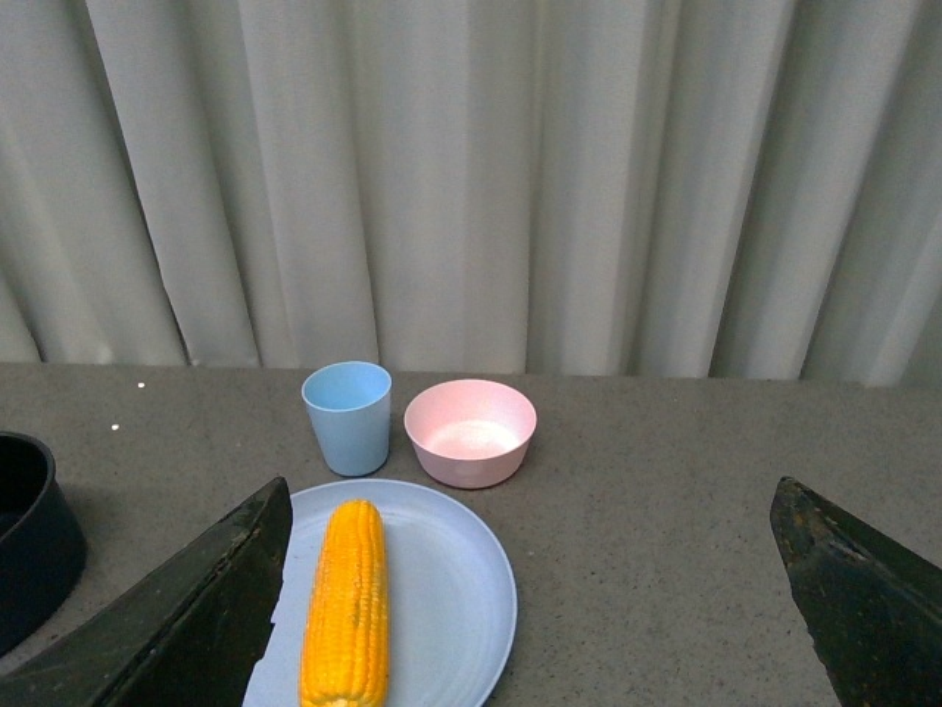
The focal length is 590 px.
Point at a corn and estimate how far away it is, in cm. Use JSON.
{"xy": [346, 604], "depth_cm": 35.2}
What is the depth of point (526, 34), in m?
0.512
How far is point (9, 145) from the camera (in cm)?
55.5
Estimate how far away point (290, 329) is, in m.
0.656
